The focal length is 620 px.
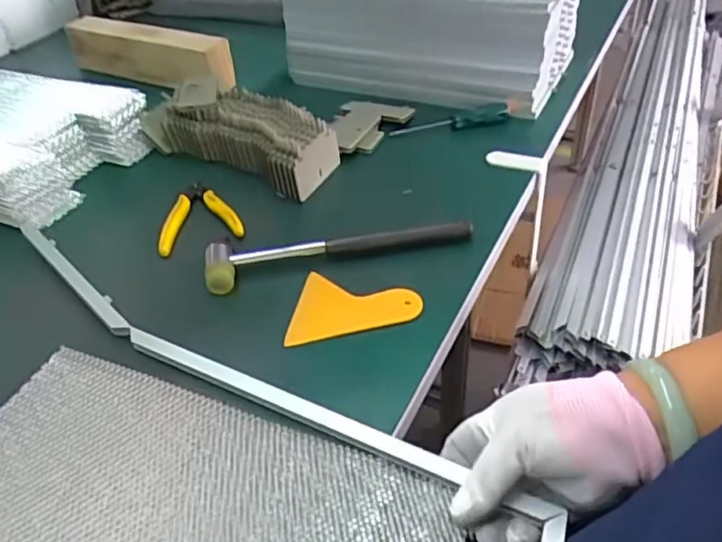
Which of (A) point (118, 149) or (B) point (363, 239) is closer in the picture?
(B) point (363, 239)

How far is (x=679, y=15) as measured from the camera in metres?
1.185

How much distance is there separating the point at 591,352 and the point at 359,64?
442 millimetres

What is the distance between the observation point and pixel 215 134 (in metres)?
0.664

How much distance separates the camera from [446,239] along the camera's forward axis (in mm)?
549

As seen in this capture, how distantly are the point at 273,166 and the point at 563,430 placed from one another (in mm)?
389

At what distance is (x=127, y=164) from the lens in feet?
2.307

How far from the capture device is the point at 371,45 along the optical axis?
2.483ft

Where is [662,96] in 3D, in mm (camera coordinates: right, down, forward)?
(462, -267, 943)

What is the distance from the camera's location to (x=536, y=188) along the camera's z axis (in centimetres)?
64.4

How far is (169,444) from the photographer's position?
0.406 metres

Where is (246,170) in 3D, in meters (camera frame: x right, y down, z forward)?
(-0.124, -0.109, 0.669)

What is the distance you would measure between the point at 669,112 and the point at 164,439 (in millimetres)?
847

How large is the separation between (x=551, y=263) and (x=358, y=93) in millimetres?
330

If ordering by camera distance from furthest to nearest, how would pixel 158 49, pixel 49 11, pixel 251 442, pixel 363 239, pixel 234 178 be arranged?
pixel 49 11
pixel 158 49
pixel 234 178
pixel 363 239
pixel 251 442

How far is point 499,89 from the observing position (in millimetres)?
706

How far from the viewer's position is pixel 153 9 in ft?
3.666

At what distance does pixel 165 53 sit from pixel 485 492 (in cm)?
71.9

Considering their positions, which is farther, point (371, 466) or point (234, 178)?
point (234, 178)

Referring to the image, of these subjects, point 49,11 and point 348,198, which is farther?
point 49,11

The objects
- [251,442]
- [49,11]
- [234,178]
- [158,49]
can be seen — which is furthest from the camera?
[49,11]

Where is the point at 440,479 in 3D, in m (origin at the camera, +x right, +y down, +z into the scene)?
(0.048, 0.127, 0.375)

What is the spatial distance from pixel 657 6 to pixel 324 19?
2.508ft
